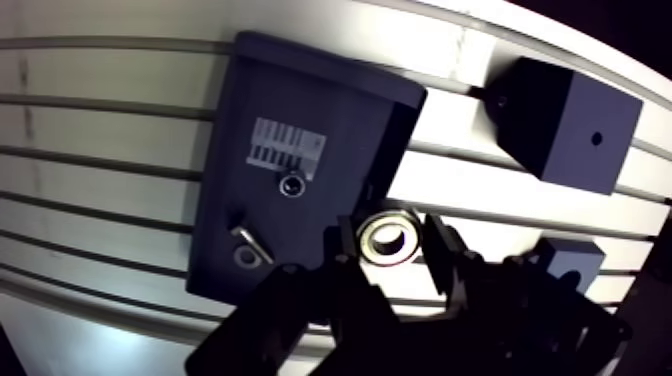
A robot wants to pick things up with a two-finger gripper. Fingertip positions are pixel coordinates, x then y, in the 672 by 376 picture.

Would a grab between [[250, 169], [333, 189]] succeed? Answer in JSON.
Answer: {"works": true}

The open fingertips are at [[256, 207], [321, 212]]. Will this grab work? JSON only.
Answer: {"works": false, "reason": "misses"}

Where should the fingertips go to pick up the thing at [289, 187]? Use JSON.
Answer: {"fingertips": [[264, 178], [320, 181]]}

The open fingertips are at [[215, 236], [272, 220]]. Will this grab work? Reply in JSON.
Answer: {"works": true}

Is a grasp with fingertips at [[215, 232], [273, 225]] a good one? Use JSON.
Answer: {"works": true}

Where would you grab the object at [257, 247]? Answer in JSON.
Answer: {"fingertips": [[216, 240], [288, 230]]}

